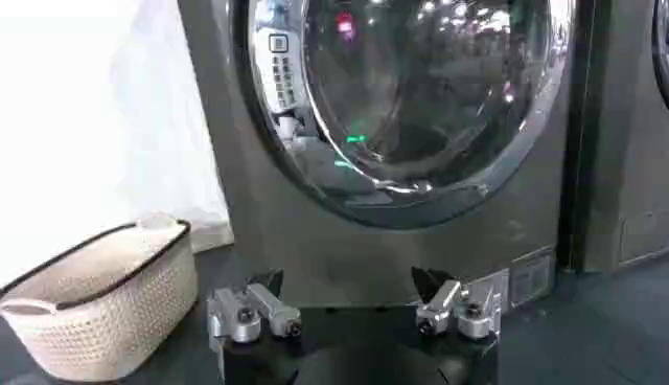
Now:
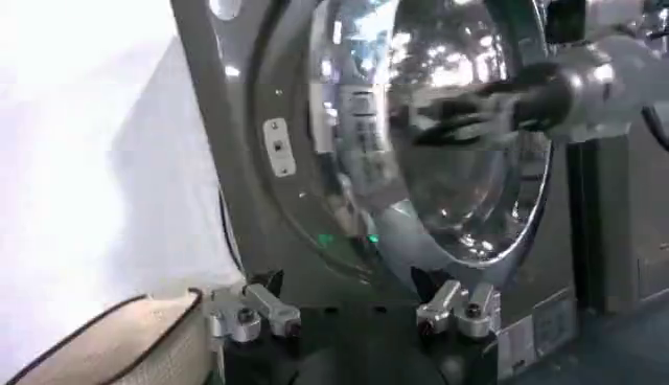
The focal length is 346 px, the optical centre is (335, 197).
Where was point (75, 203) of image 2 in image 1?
[63, 126]
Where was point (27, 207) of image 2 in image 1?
[13, 126]
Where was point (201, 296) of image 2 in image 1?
[189, 228]
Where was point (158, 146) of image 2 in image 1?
[149, 74]
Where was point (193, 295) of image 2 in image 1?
[182, 226]
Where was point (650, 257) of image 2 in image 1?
[636, 223]
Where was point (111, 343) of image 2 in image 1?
[99, 265]
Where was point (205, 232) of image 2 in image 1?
[197, 167]
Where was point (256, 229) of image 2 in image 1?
[238, 157]
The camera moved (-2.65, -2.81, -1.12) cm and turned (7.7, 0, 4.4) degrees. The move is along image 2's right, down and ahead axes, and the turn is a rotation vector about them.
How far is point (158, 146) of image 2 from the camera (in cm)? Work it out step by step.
Match in image 1: (149, 74)
Lens distortion: small
Without the rotation = (149, 74) rotated by (-7.7, 0, -4.4) degrees = (149, 138)
Parallax in x = 149 - 158 = -9 px, too small to triangulate
Depth by eye ≈ 115.5 cm
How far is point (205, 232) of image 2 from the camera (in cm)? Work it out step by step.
Match in image 1: (197, 167)
Lens distortion: small
Without the rotation = (197, 167) rotated by (-7.7, 0, -4.4) degrees = (197, 224)
Parallax in x = 197 - 205 = -8 px, too small to triangulate
Depth by eye ≈ 123.7 cm
